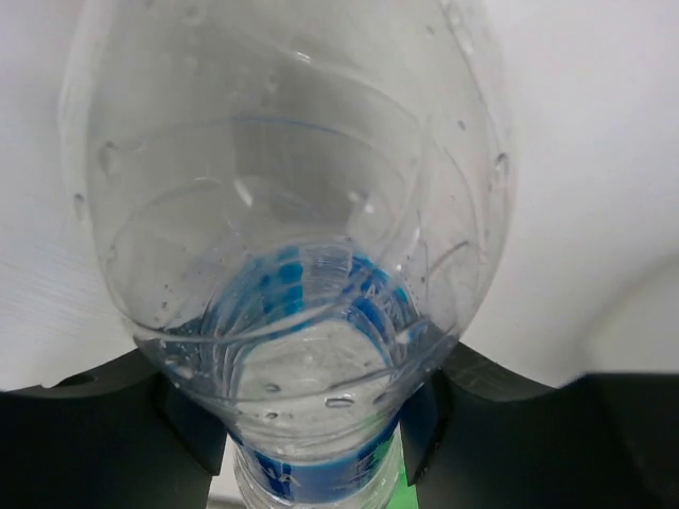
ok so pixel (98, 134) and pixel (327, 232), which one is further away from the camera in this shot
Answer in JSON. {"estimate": "pixel (327, 232)"}
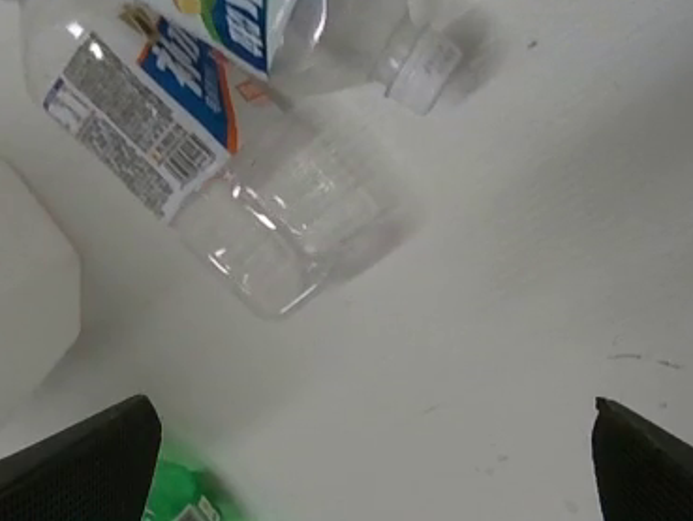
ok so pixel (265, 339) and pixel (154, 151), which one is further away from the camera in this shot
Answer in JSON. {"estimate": "pixel (265, 339)"}
